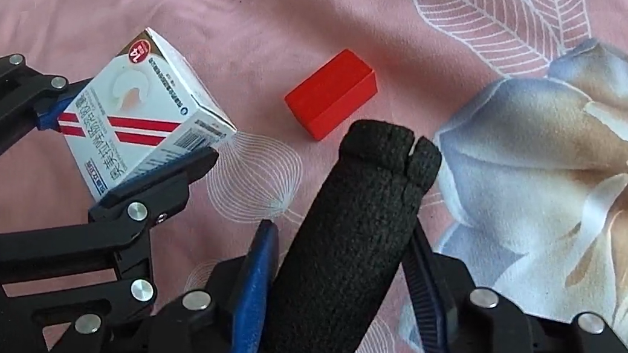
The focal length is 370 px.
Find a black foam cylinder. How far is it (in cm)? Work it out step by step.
Position in the image: (348, 263)
Endpoints: (295, 235), (391, 283)
Size in the image = sqrt((391 - 295)^2 + (283 - 235)^2) = 107 px
Real size: about 2.9 cm
Depth = focal length * real size / size in the image = 370 * 2.9 / 107 = 10.0 cm
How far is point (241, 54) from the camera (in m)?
0.21
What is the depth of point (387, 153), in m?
0.10
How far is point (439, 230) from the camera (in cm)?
14.6
